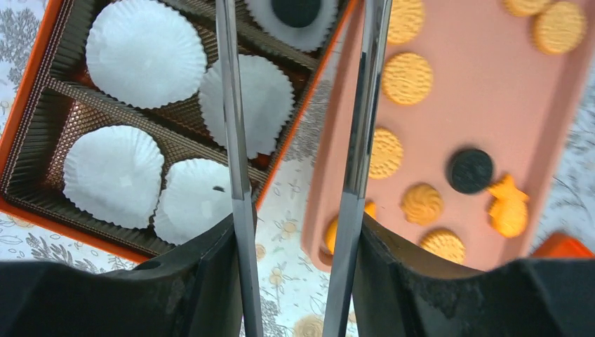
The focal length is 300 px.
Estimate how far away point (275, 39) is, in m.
0.248
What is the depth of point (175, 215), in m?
0.298
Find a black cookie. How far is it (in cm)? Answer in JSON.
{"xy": [470, 170], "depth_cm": 29.9}
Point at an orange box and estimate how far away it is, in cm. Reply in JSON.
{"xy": [28, 105], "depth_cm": 23.2}
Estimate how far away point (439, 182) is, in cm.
30.9
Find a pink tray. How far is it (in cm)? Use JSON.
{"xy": [477, 105], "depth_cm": 30.1}
